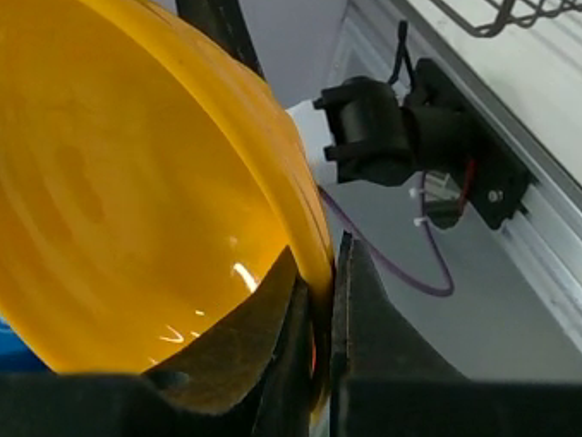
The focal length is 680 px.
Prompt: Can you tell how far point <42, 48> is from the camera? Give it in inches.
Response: Maybe 6.5 in.

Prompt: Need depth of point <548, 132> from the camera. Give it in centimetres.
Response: Somewhere near 53.6 cm.

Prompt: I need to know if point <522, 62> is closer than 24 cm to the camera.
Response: No

